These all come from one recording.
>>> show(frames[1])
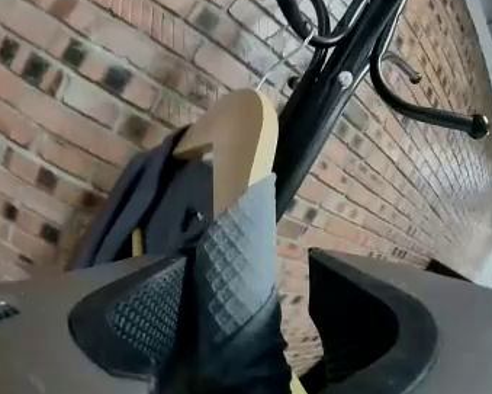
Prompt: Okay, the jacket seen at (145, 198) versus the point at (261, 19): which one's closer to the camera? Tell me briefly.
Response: Should be the jacket seen at (145, 198).

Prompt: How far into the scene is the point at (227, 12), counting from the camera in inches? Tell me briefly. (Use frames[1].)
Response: 12.3 inches from the camera.

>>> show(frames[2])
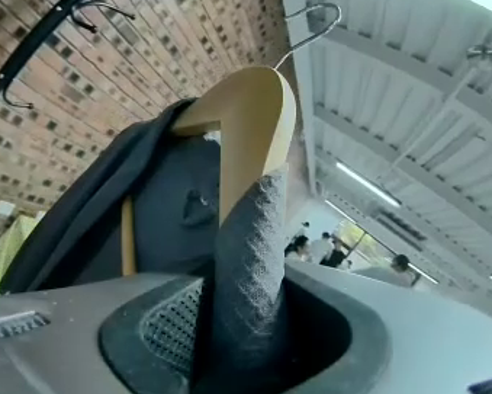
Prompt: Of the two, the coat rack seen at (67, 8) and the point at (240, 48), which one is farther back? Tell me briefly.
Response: The point at (240, 48).

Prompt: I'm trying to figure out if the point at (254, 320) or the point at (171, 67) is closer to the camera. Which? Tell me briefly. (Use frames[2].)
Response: The point at (254, 320), I think.

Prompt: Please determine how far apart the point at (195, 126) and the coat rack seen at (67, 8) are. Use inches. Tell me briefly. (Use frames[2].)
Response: Looks like 32.4 inches.

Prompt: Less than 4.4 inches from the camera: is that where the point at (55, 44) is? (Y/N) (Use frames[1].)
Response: N

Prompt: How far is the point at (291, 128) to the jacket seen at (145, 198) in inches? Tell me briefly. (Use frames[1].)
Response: About 5.5 inches.

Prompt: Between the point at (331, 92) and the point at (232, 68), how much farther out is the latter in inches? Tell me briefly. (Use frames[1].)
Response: It's 8.8 inches farther away.

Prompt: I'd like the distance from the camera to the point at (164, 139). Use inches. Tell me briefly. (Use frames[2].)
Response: About 6.3 inches.

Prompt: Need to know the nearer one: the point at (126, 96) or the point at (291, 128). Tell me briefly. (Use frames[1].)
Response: Going with the point at (291, 128).

